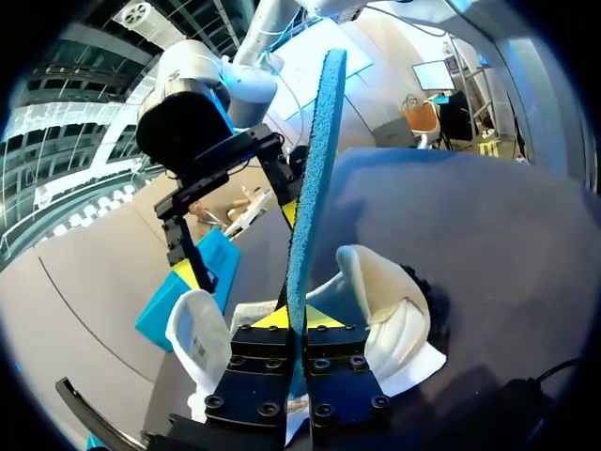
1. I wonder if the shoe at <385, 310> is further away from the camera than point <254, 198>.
nope
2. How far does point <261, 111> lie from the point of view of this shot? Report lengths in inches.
11.7
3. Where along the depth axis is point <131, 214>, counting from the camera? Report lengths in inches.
66.8
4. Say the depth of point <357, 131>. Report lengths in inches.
73.8
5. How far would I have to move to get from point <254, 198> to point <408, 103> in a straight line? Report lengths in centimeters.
180.0
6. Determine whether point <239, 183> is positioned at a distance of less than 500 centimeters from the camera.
yep
